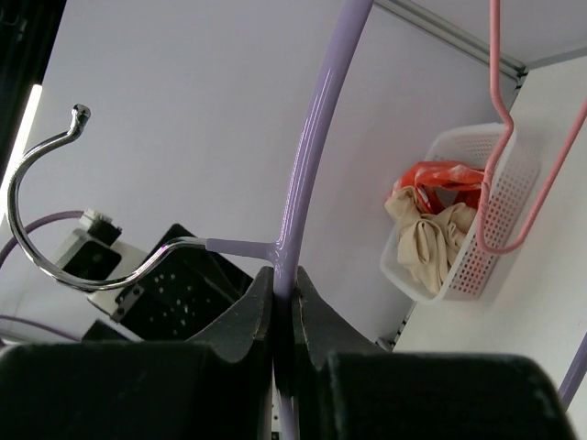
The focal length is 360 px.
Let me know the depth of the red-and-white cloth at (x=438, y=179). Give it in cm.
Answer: 62.6
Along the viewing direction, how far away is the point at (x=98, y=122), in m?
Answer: 0.743
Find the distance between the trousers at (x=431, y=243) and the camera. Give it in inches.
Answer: 24.8
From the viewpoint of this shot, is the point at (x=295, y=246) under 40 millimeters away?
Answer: nope
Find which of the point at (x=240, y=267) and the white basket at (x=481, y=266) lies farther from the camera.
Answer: point at (x=240, y=267)
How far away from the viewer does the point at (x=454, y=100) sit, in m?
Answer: 0.840
